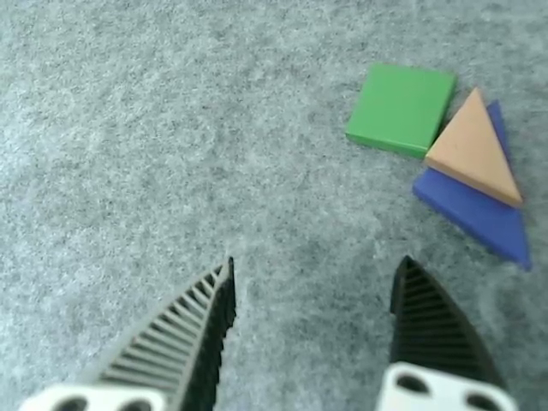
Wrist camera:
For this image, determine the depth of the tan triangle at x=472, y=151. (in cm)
14.2 cm.
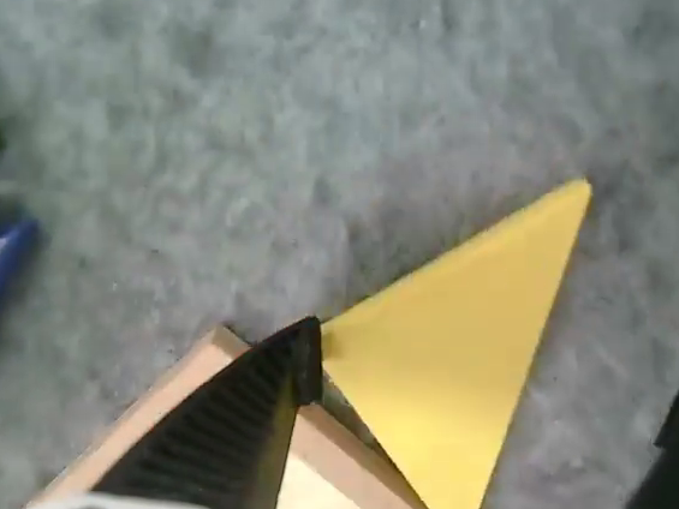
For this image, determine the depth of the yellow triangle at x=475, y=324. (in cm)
11.2 cm.
